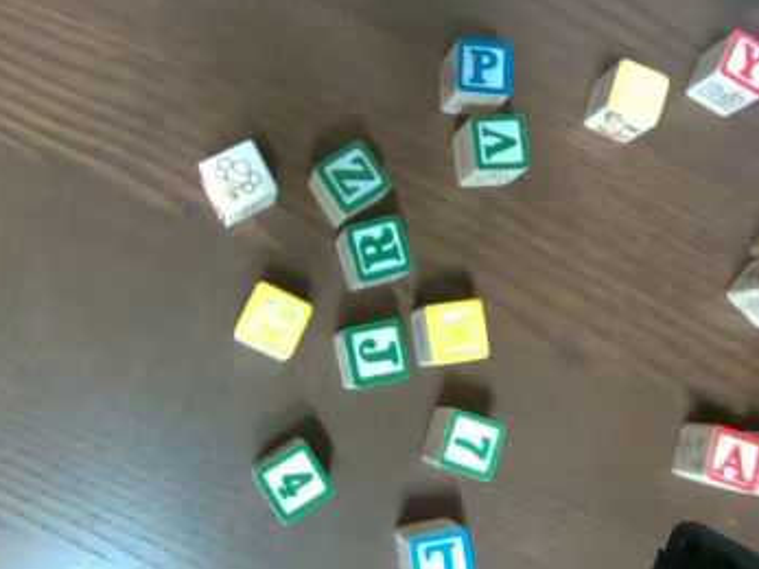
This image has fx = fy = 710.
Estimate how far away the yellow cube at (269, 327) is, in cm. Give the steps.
Physical size ≈ 3.1 cm
Edges: (258, 351), (286, 295)
Apparent size = √((286 − 258)² + (351 − 295)²) = 63 px
Depth = focal length × physical size ÷ apparent size = 710 × 3.1 ÷ 63 = 34.9 cm
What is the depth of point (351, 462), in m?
0.38
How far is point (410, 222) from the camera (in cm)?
39.4
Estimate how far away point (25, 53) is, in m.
0.38
